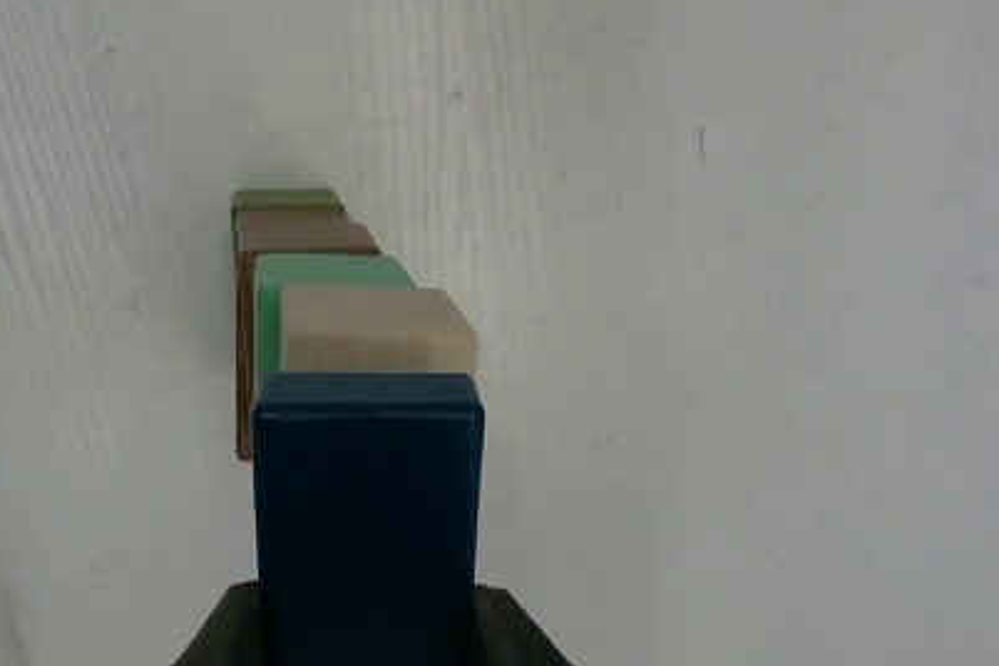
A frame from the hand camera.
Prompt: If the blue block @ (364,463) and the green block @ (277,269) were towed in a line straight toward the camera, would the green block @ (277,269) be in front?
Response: no

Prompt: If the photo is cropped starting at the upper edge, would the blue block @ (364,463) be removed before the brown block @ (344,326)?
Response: no

